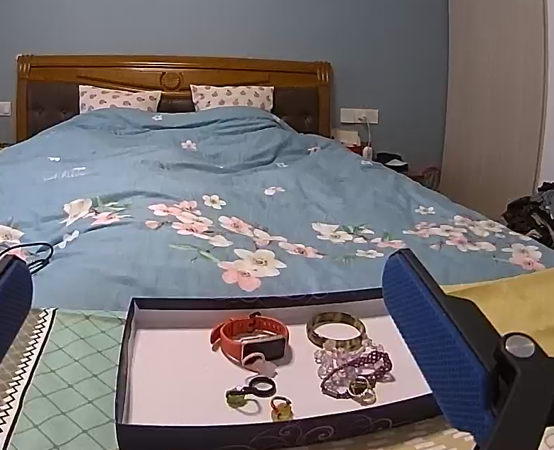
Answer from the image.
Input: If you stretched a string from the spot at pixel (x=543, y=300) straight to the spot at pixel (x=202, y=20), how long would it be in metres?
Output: The spot at pixel (x=202, y=20) lies at a distance from the spot at pixel (x=543, y=300) of about 2.27 m.
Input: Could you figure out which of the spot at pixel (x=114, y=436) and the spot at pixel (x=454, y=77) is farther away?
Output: Given the spot at pixel (x=114, y=436) and the spot at pixel (x=454, y=77), the farther one from the lens is the spot at pixel (x=454, y=77).
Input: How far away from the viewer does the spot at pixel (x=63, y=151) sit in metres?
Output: The camera sees the spot at pixel (x=63, y=151) at a depth of 1.55 m.
